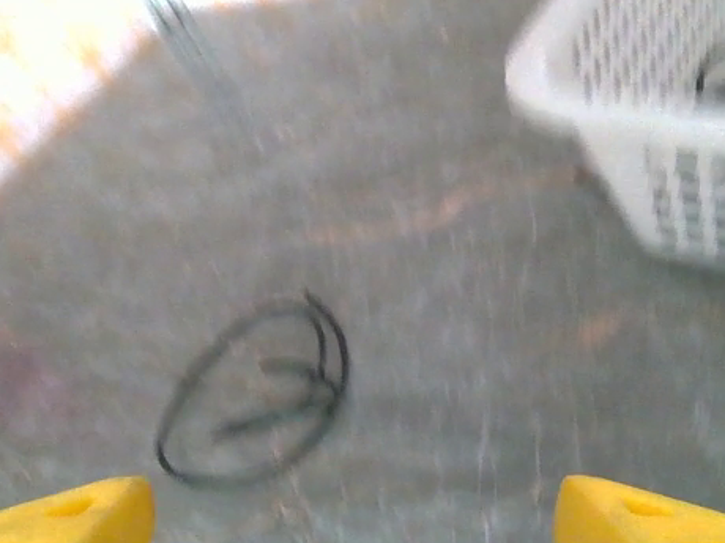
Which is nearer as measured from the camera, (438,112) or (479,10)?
(438,112)

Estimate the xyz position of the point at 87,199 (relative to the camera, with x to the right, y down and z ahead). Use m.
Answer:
(-0.226, -0.060, 0.500)

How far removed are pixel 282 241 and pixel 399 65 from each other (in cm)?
18.0

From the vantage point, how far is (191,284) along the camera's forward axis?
1.237 ft

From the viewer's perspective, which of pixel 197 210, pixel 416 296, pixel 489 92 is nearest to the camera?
pixel 416 296

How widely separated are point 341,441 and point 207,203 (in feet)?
0.744

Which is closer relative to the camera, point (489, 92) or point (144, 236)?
point (489, 92)

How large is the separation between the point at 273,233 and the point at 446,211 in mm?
110

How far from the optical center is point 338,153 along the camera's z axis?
415 millimetres

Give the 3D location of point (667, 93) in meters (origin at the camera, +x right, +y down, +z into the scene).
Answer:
(0.142, -0.083, 0.287)

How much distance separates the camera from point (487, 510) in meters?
0.225

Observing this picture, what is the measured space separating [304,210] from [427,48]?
0.174 metres

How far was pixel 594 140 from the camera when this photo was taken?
20.2 cm

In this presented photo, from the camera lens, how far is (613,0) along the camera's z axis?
0.254m

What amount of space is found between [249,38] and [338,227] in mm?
330

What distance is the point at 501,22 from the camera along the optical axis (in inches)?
17.72

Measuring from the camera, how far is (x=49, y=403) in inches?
13.78

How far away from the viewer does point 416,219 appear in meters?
0.343

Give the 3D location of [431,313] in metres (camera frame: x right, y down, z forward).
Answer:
(0.033, 0.020, 0.295)

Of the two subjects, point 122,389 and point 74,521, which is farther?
point 122,389

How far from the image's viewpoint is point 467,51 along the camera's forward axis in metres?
0.442

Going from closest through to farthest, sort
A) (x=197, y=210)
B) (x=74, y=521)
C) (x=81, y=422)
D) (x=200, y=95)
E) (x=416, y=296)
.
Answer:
(x=74, y=521)
(x=416, y=296)
(x=81, y=422)
(x=197, y=210)
(x=200, y=95)
